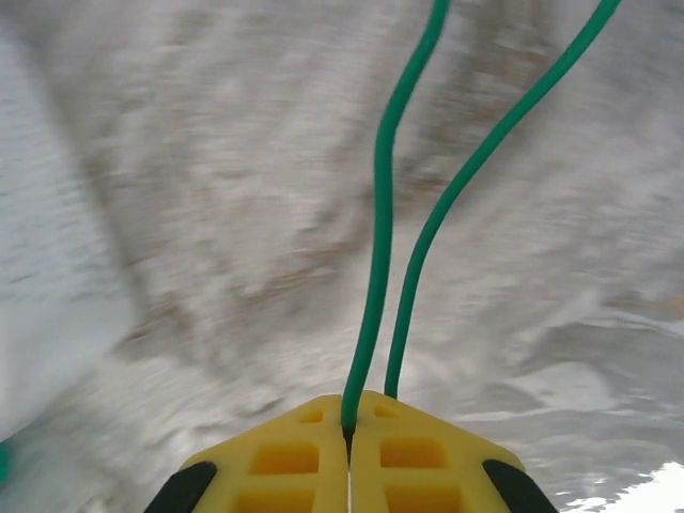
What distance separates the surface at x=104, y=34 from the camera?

290 mm.

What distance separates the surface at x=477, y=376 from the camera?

180 mm.

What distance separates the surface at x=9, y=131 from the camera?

257 mm.

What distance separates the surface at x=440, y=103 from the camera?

181 mm.

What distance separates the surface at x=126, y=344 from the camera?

297 mm.

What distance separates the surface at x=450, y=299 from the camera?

184 mm.

